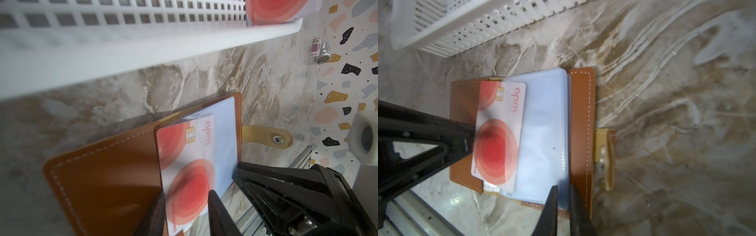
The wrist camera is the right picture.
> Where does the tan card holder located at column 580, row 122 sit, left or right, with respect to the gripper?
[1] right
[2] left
1
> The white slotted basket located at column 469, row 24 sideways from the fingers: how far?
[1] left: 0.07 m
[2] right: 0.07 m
1
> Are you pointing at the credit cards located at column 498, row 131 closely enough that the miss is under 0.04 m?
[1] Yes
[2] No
2
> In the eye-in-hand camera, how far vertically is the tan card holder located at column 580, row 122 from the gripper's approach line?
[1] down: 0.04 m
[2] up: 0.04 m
2
